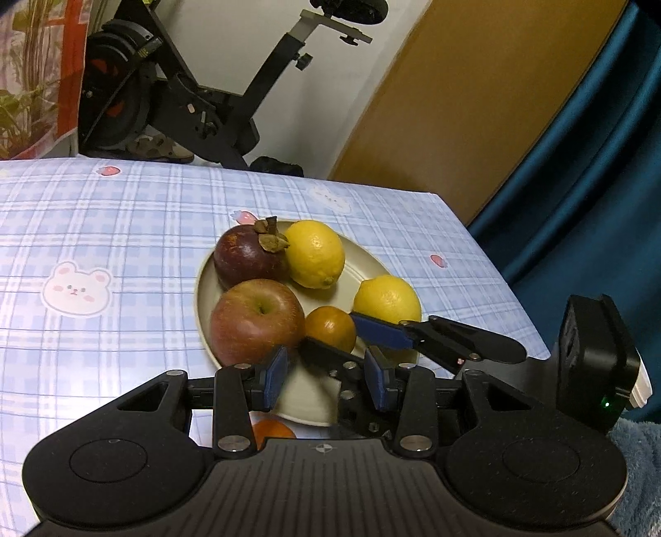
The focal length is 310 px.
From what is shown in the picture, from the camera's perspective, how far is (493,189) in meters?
0.544

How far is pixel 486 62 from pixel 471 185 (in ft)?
0.828

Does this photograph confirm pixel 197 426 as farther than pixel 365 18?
No

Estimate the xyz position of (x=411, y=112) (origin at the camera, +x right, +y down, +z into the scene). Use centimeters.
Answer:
(14.9, -28.8, 46.2)

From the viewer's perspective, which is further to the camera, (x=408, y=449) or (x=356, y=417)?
(x=356, y=417)

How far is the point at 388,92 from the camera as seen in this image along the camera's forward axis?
444mm

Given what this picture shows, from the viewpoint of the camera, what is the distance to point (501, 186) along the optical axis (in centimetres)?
53.4

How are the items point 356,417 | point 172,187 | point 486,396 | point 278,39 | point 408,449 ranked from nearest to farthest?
point 408,449 → point 486,396 → point 356,417 → point 172,187 → point 278,39

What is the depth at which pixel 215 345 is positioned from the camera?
6.92 inches

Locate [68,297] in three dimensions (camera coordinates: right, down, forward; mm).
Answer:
(-194, 13, 175)

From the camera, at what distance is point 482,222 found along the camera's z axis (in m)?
0.590

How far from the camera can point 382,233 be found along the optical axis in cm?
39.3

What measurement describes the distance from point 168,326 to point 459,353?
201 mm

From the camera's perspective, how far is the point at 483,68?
1.235ft

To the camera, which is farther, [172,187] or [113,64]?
[113,64]

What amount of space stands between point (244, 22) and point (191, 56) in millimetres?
240

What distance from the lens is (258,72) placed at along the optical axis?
0.684 meters

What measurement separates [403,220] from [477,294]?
0.505ft

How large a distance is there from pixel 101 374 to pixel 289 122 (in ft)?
3.649

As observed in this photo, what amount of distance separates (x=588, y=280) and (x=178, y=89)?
923 mm

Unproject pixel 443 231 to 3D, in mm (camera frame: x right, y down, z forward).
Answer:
(196, -81, 479)

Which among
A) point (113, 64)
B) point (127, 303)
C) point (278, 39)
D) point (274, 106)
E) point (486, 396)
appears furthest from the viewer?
point (274, 106)

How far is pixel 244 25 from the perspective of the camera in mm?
780
